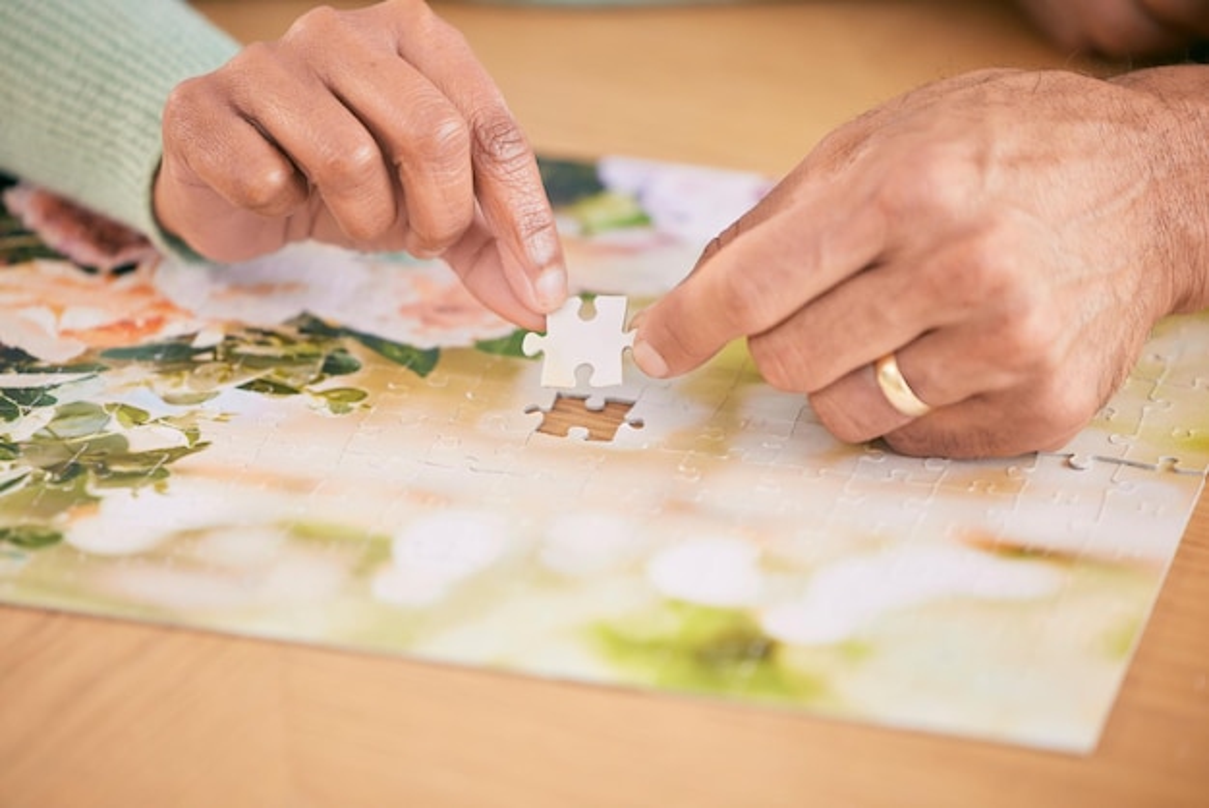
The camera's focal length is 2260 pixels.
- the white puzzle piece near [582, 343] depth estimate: 57 centimetres.
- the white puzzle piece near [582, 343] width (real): 2 centimetres.
